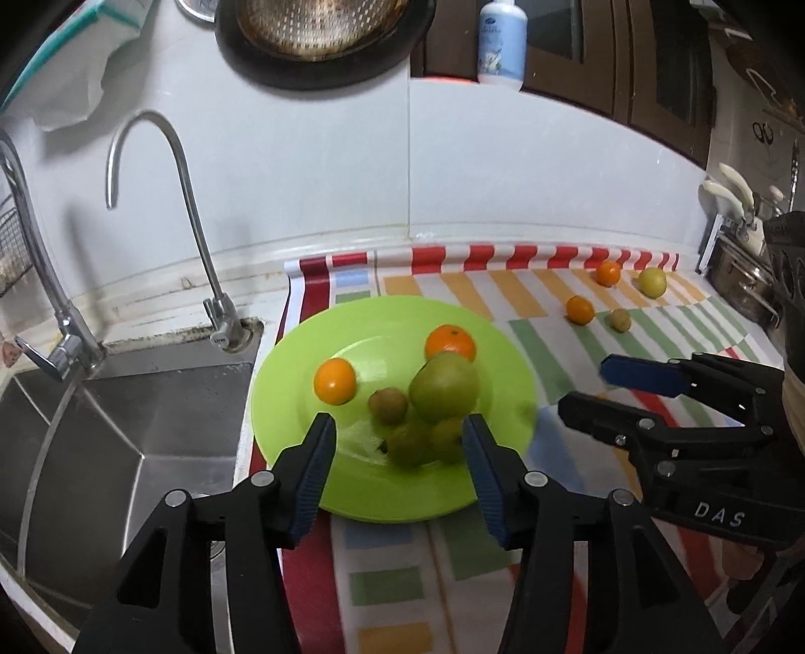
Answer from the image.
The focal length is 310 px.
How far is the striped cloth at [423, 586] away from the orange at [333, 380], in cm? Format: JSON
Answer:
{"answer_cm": 15.1}
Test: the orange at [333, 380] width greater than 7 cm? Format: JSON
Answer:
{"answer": false}
